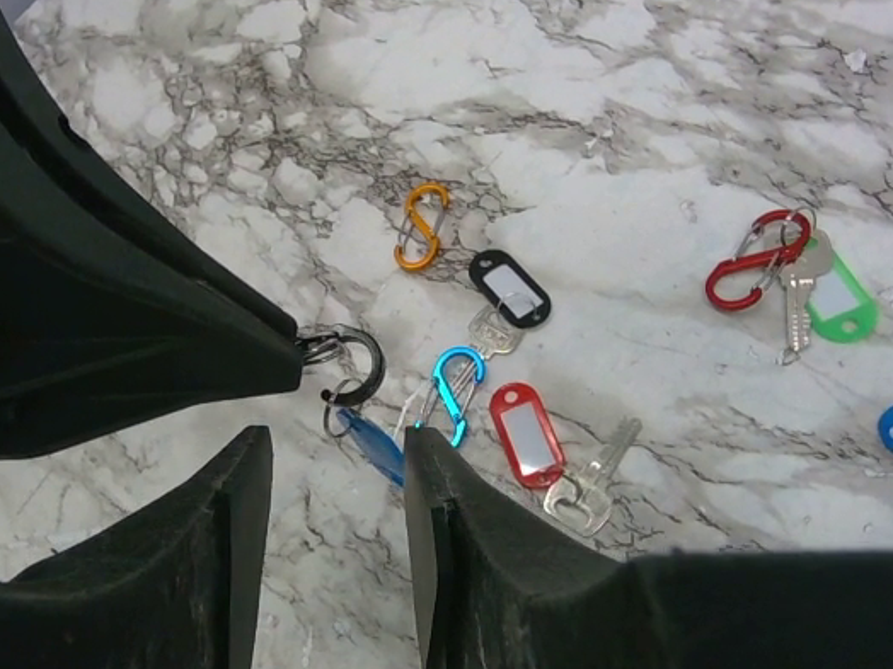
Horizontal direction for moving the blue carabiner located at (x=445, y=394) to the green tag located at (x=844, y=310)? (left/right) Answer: right
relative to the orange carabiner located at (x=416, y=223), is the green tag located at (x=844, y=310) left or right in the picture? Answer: right
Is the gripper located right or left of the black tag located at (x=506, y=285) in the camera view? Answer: left
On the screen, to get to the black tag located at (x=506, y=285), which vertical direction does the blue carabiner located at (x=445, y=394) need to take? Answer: up
